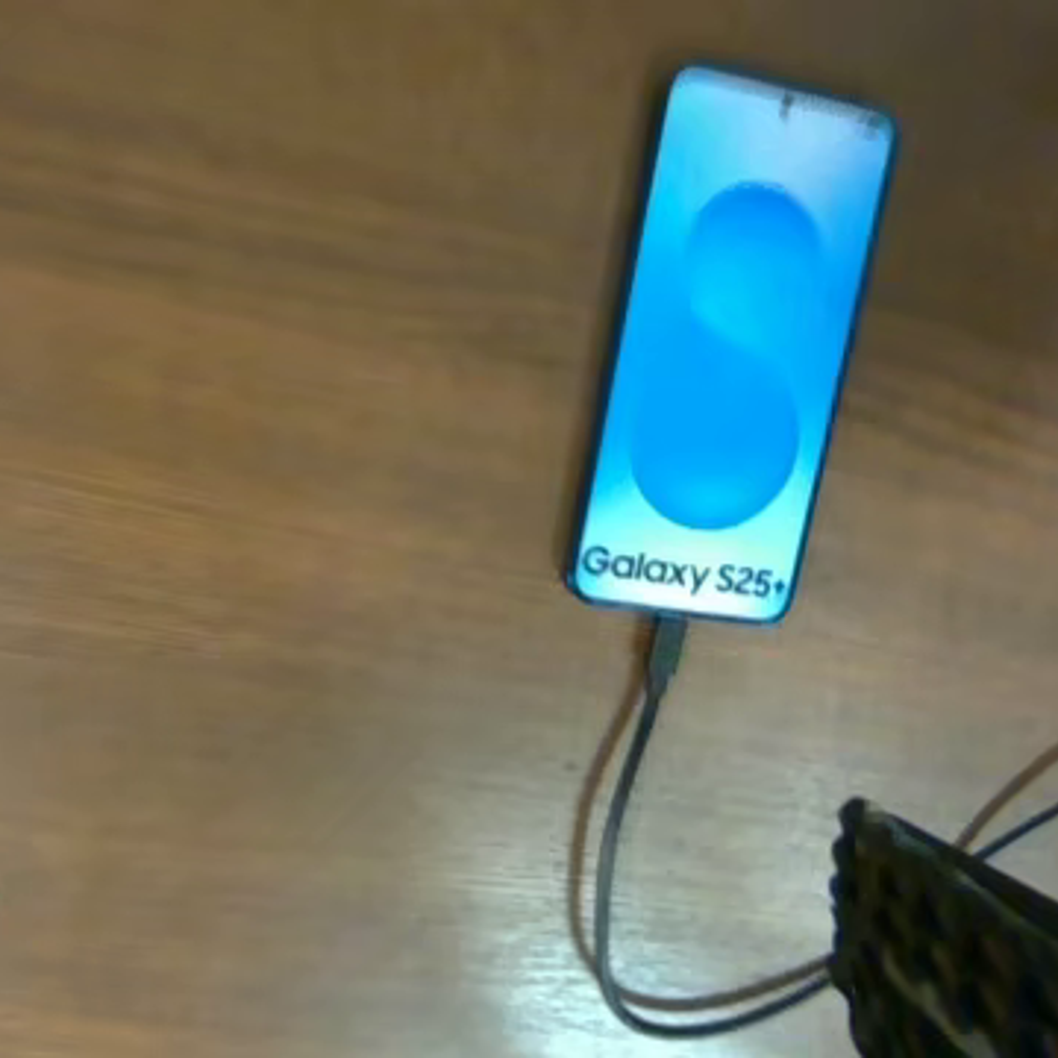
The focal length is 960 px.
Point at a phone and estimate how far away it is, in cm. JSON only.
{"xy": [771, 166], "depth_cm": 27.6}
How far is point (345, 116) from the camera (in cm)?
25.9
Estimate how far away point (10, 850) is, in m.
0.278
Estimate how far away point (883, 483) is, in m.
0.311
